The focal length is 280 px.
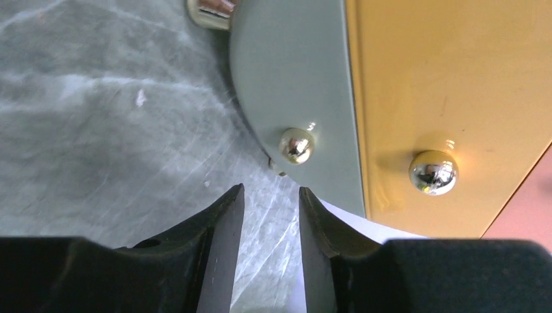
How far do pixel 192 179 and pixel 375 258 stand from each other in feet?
0.53

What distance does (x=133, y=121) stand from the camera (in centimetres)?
14.0

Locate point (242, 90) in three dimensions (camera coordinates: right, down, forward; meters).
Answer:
(-0.023, -0.037, 0.165)

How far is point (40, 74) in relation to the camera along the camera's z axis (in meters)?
0.10

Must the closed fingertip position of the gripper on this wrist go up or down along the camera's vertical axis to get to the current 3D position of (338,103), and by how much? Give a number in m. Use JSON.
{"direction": "up", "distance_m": 0.045}

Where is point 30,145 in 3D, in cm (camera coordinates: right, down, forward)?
(-9.4, -0.4, 10.5)

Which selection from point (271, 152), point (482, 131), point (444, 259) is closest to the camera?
point (444, 259)

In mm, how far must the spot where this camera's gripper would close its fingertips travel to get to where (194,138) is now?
65

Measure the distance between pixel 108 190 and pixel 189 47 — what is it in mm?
89

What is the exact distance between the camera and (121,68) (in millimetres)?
131

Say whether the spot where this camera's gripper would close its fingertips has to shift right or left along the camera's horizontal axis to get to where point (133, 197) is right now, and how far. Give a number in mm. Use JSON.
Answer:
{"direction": "left", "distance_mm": 72}

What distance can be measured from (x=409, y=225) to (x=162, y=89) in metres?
0.20

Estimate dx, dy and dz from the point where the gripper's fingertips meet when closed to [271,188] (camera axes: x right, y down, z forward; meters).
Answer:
(-0.004, 0.015, 0.136)

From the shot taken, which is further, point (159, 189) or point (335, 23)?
point (159, 189)

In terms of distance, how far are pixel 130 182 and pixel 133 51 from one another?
2.54 inches

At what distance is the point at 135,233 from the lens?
152 mm

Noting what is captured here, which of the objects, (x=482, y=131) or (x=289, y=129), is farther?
(x=289, y=129)

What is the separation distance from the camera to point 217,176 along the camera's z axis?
20.7cm

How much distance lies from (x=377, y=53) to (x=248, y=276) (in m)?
0.24

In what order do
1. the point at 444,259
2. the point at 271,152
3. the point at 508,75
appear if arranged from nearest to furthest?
the point at 444,259, the point at 508,75, the point at 271,152

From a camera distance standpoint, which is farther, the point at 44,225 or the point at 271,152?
the point at 271,152

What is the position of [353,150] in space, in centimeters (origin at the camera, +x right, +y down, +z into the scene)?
(4.3, -0.2, 16.6)

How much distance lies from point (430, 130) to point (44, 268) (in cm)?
14.1

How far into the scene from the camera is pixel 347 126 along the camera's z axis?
0.15 metres

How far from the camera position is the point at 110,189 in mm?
136

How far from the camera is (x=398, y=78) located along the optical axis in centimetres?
11.7

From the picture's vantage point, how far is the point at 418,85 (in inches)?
4.55
